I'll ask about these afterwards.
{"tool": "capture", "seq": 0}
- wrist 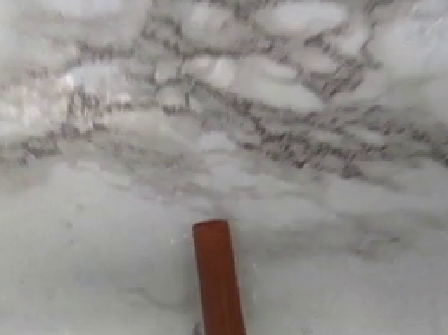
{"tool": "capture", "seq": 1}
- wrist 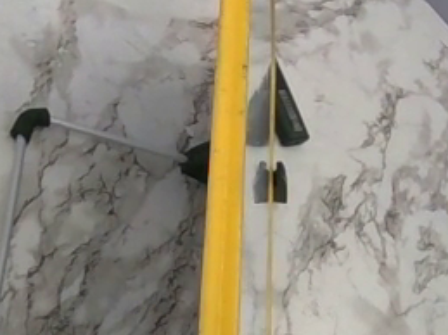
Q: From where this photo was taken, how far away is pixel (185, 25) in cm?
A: 54.2
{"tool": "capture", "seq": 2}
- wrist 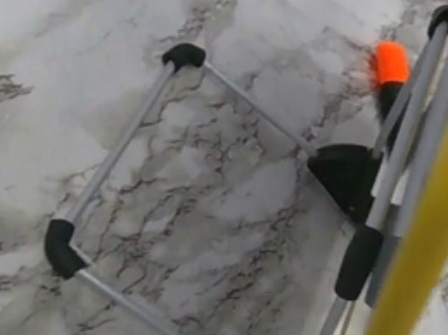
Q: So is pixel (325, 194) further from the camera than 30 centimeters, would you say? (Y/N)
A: Y.
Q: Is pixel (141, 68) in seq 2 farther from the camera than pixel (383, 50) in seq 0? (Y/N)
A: Y.
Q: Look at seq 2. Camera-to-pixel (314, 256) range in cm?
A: 41.9
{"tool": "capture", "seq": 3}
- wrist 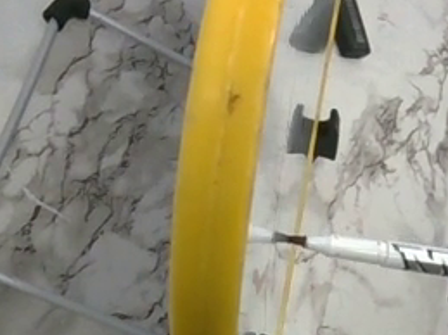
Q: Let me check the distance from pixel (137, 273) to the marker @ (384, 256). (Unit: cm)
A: 13.0
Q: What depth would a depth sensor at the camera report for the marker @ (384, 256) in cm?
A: 25.7
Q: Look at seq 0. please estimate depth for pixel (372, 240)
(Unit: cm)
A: 22.8
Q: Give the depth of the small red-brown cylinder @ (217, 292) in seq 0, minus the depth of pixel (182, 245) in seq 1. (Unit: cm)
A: -22.2
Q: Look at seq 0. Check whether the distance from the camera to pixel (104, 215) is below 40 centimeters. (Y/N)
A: Y.
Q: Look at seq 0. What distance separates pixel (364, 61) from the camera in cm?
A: 22.5
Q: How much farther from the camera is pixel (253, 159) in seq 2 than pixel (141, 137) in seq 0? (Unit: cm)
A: 19.1
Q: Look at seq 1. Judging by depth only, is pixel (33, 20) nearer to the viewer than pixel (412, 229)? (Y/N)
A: Y.
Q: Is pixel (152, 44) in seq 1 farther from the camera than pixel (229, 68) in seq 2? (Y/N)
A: Y.
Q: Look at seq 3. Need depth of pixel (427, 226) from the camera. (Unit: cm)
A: 49.0
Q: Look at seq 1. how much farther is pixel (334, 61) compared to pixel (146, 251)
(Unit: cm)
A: 19.9
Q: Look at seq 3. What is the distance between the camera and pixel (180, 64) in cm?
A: 41.5
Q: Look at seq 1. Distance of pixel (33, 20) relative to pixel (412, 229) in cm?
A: 30.7
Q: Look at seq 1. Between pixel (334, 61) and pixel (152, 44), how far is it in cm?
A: 17.5
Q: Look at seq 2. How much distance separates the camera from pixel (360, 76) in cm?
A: 52.4
